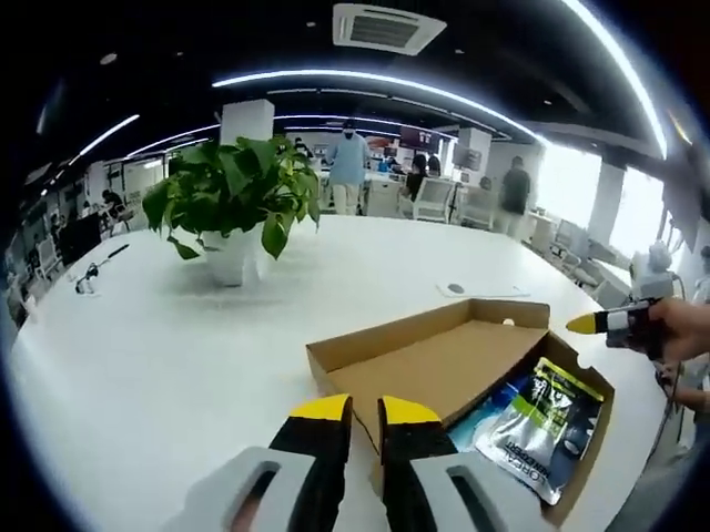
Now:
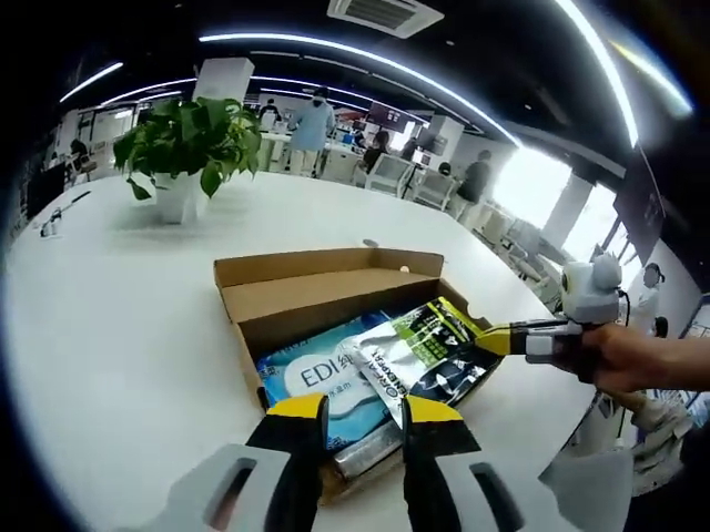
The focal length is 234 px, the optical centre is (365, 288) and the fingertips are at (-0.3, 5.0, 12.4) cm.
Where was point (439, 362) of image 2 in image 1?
[563, 429]
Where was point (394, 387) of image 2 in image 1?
[534, 469]
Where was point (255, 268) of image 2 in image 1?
[353, 348]
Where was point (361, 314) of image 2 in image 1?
[490, 393]
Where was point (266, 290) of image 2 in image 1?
[372, 373]
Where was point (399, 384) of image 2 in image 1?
[538, 465]
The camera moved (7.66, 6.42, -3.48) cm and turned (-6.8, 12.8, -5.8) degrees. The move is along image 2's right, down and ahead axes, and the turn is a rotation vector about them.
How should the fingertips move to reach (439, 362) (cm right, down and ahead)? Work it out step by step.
Match in image 1: (563, 429)
Lens distortion: too large to triangulate
Depth ≈ 23.4 cm
Right of the camera ≈ 8.0 cm
Down from the camera ≈ 8.0 cm
Offset = (right, down, depth) - fingertips = (8.0, 8.0, 23.4) - (-0.3, 5.0, 12.4) = (8.3, 3.0, 11.0) cm
Between the fingers? no
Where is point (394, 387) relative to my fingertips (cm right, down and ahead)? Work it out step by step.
Match in image 1: (534, 469)
Lens distortion: too large to triangulate
Depth ≈ 21.0 cm
Right of the camera ≈ 2.8 cm
Down from the camera ≈ 9.5 cm
Offset = (right, down, depth) - fingertips = (2.8, 9.5, 21.0) - (-0.3, 5.0, 12.4) = (3.1, 4.5, 8.6) cm
Between the fingers? no
